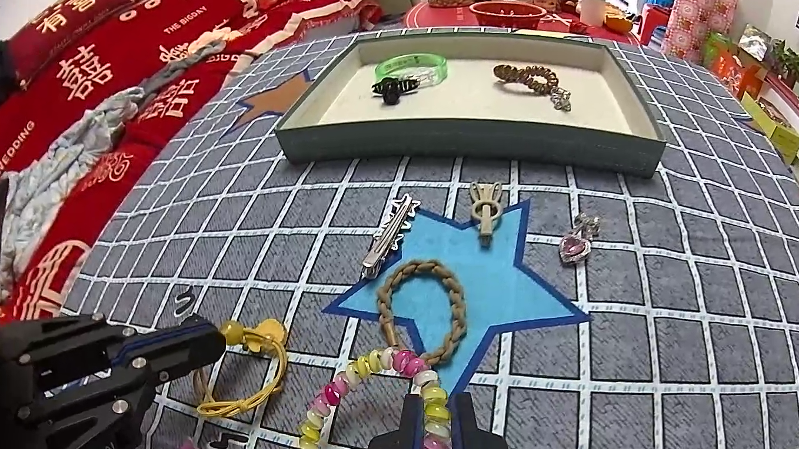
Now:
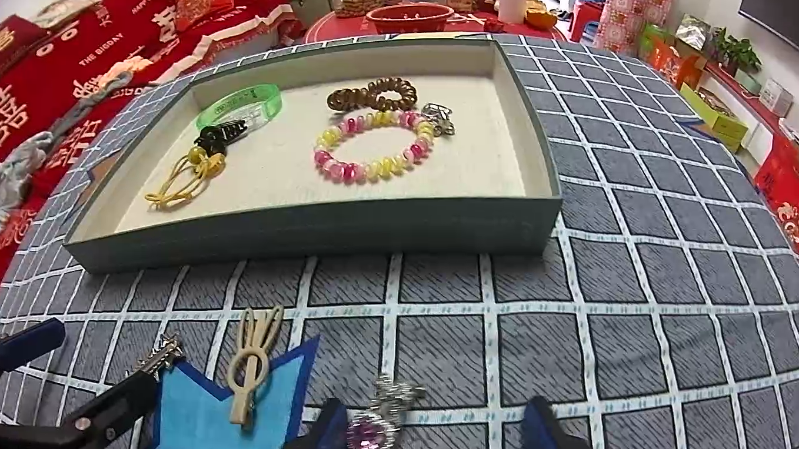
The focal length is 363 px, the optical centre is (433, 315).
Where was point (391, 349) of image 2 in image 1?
[576, 210]
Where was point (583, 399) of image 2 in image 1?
[683, 252]
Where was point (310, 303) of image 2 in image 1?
[520, 182]
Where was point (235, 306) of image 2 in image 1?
[462, 180]
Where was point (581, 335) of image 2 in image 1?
[678, 220]
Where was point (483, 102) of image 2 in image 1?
[600, 88]
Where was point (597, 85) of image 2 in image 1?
[675, 86]
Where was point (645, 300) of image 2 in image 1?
[712, 212]
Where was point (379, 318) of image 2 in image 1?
[567, 194]
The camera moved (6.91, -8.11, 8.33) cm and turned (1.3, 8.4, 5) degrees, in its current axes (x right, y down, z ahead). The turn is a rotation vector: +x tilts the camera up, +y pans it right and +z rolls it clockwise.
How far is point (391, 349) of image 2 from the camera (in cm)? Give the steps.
Same point in image 1: (576, 210)
Lens distortion: too large to triangulate
Estimated depth ≈ 14.0 cm
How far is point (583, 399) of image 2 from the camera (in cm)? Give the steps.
Same point in image 1: (683, 252)
Lens distortion: too large to triangulate
Estimated depth ≈ 12.8 cm
